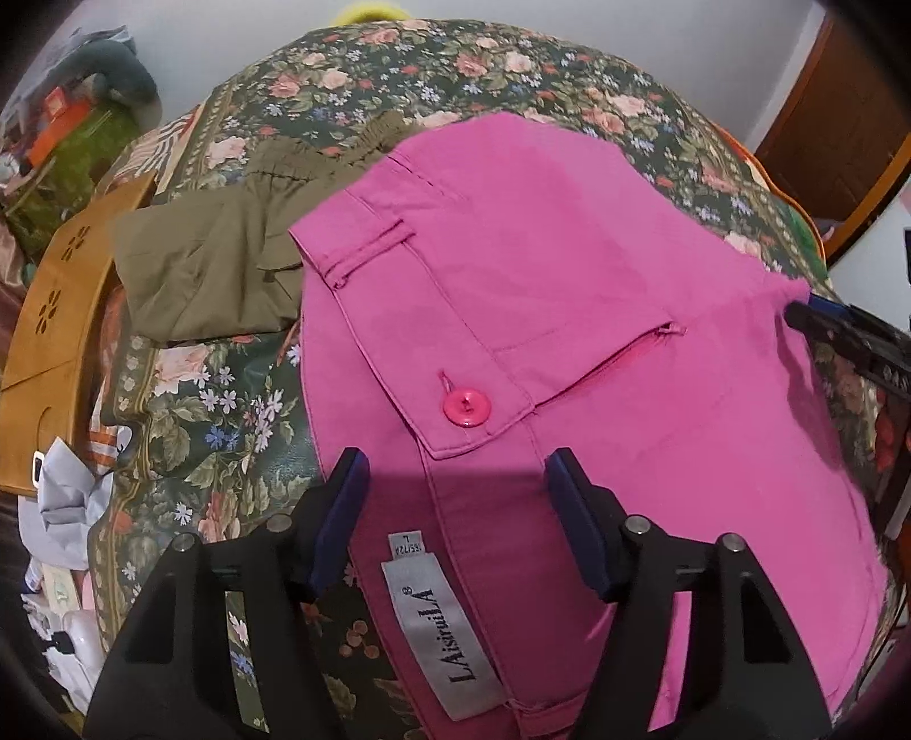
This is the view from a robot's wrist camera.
Checking the pink button at (466, 407) against the white label at (438, 630), the farther from the camera turns out to be the pink button.
The distance separating the pink button at (466, 407) and the white label at (438, 630) is roughly 7.6cm.
From the image, the width of the pink button at (466, 407) is estimated at 1.7cm.
Measured from the camera, the dark floral bedcover at (220, 453) is 18.3cm away.
